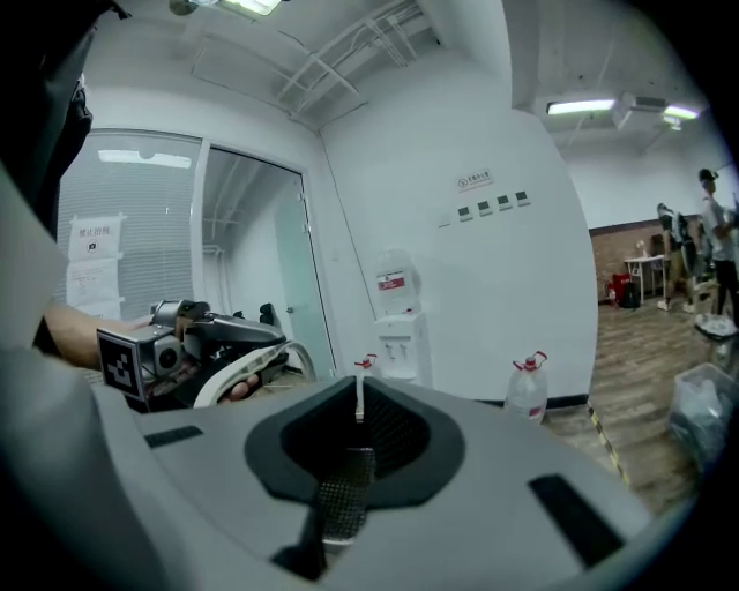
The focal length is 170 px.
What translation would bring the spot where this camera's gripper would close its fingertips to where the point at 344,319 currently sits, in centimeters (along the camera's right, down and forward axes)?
(-17.2, 15.8, 139.2)

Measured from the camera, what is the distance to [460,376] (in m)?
1.12

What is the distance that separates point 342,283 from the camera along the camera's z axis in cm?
153.3

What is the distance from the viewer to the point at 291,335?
6.689 feet

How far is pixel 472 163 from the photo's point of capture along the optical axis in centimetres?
86.7

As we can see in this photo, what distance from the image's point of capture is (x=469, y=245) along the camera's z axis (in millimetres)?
984

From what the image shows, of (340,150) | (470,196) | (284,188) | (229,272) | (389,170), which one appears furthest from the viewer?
(229,272)

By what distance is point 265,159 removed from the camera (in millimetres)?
1140

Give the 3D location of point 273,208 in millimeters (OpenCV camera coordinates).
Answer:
(-1202, -1131, 1994)

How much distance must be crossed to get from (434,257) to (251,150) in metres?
1.67

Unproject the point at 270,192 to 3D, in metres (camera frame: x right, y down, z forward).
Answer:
(-1.291, -1.407, 2.020)

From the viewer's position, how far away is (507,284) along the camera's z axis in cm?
88.4

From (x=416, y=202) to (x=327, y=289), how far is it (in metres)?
0.96

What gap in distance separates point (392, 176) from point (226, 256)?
4.33m

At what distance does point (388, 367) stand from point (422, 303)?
51.5 centimetres

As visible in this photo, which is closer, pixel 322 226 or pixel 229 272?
pixel 322 226

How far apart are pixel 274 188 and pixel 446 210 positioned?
84.01 inches

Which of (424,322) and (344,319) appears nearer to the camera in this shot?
(424,322)

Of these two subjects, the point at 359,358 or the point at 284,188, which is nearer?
the point at 359,358

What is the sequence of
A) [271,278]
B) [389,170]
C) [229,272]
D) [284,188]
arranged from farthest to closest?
[229,272] → [271,278] → [284,188] → [389,170]

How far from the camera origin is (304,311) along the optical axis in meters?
1.67

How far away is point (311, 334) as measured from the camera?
1.64 m

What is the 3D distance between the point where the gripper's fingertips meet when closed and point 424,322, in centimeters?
115.1

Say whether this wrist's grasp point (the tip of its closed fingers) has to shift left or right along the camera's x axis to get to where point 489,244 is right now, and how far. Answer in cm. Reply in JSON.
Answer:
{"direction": "right", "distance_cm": 76.2}

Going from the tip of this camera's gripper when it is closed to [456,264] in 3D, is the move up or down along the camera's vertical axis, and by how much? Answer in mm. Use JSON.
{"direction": "up", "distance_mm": 247}

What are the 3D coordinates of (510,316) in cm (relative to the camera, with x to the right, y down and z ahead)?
(89.5, 13.5, 88.9)

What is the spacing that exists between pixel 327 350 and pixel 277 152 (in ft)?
5.96
